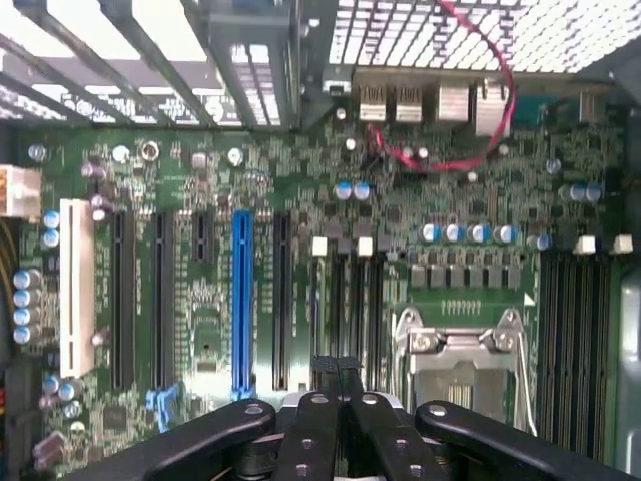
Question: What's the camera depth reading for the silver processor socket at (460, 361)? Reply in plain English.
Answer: Close to 210 mm.

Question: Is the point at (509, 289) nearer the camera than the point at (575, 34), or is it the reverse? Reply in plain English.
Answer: The point at (575, 34), by the look of it.

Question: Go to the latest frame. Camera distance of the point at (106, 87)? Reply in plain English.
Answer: Close to 147 mm.

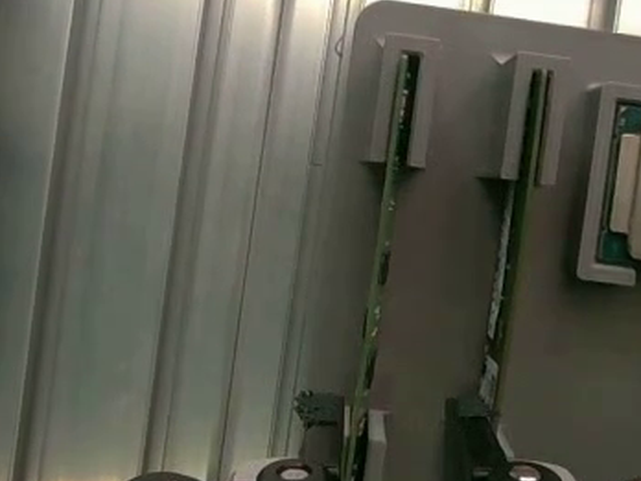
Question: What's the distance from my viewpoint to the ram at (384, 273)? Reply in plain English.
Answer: 207 mm from the camera.

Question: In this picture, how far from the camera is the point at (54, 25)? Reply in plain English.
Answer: 224 mm or so.

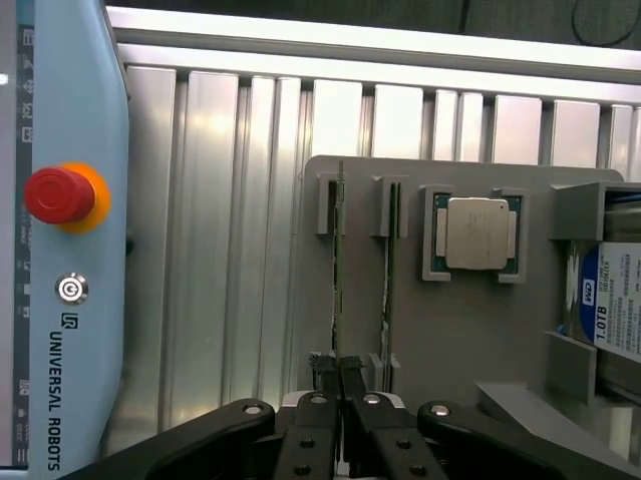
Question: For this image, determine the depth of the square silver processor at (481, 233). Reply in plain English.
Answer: Approximately 237 mm.

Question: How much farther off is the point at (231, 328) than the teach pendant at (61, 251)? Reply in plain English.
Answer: Estimated 43 mm.

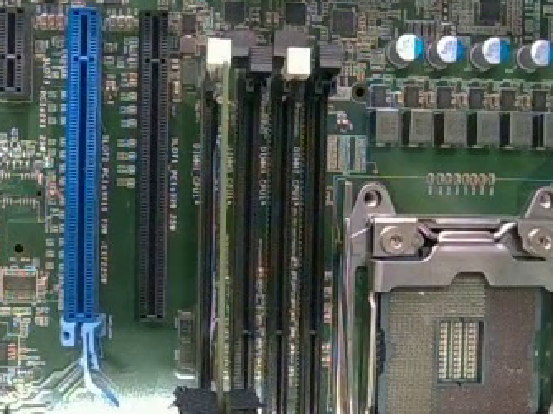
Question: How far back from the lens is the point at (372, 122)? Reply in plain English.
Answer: Approximately 205 mm.

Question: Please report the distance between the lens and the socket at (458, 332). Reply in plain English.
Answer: The depth is 209 mm.

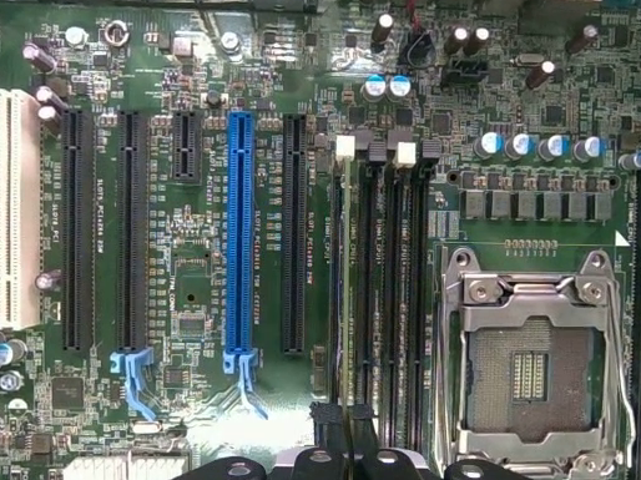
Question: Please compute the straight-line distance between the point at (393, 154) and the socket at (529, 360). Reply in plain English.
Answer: Best guess: 99 mm.

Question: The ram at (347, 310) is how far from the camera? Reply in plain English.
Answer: It's about 190 mm away.

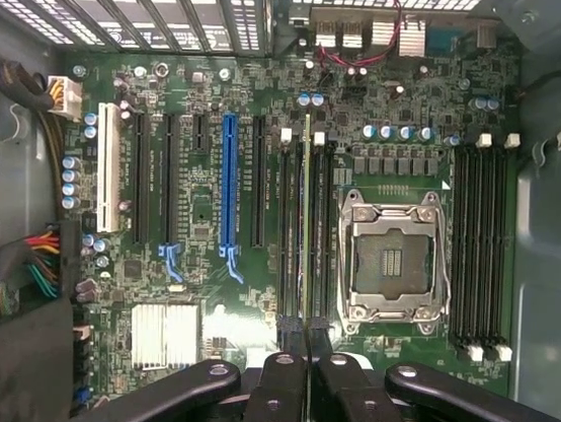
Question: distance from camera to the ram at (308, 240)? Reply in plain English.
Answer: It's 279 mm away.

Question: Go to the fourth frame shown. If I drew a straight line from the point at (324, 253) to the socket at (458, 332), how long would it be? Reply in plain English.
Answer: I get 49 mm.

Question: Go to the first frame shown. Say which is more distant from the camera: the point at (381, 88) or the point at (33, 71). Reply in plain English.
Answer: Probably the point at (381, 88).

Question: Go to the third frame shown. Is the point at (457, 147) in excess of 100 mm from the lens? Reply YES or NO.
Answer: YES

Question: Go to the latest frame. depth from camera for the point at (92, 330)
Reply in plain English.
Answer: It's 284 mm away.

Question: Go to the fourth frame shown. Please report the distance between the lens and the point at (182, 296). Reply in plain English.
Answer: About 197 mm from the camera.

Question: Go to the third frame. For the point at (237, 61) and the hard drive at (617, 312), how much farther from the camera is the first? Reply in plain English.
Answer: I'd say 46 mm.

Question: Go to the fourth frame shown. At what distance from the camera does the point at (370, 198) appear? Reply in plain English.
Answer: Somewhere near 206 mm.

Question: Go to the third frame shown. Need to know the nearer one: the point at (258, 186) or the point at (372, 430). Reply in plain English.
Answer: The point at (372, 430) is closer.

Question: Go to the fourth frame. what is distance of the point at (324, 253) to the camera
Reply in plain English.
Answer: It's 203 mm away.

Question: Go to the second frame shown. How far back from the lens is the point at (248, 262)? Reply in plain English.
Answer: 231 mm or so.

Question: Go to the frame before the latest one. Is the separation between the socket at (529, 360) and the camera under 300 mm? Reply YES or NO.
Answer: YES

